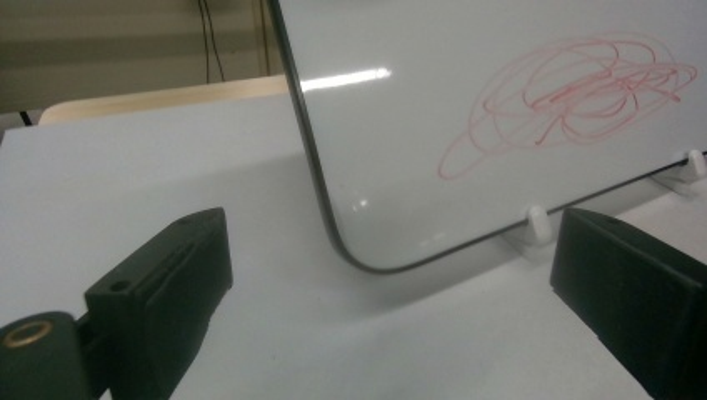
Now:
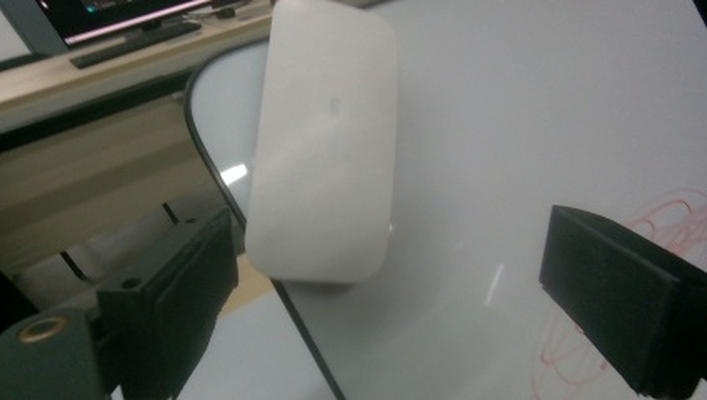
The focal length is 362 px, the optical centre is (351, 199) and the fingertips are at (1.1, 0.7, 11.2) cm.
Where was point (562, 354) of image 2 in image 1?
[504, 112]
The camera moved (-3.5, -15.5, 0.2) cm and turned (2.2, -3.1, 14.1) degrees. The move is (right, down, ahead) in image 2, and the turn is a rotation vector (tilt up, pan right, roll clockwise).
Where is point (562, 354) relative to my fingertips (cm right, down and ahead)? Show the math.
Match in image 1: (504, 112)
Lens distortion: small
With the camera's turn undone = (504, 112) rotated by (-2.2, 3.1, -14.1) degrees = (501, 87)
Parallax in y = 87 - 354 = -267 px
Pixels from centre = 87 - 199 = -112 px
Depth = (focal length * move down - pixels from centre * move ahead) / parallax = (362 * (-15.5) - (-112) * 0.2) / (-267) = (-5611 - (-22.4)) / (-267) = -5588.6 / (-267) = 20.9 cm
Right of the camera ~ 12.3 cm
Down from the camera ~ 9.1 cm
Offset = (right, down, depth) - fingertips = (12.3, 9.1, 20.9) - (1.1, 0.7, 11.2) = (11.2, 8.4, 9.7) cm
Between the fingers? no
